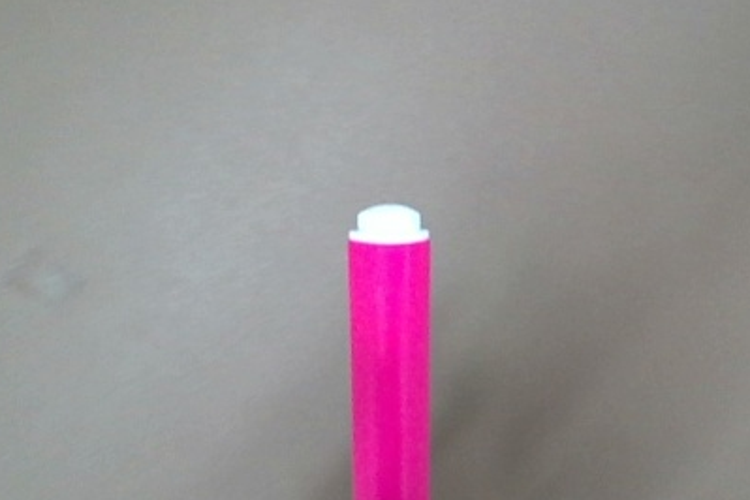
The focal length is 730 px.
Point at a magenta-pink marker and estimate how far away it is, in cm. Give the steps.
Position in the image: (391, 386)
Edges: (354, 474), (429, 474)
Apparent size = 429 - 354 = 75 px
Physical size ≈ 1.4 cm
Depth = focal length * physical size / apparent size = 730 * 1.4 / 75 = 13.6 cm
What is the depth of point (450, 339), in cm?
34.9
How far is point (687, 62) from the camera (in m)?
0.360
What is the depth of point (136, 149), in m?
0.330
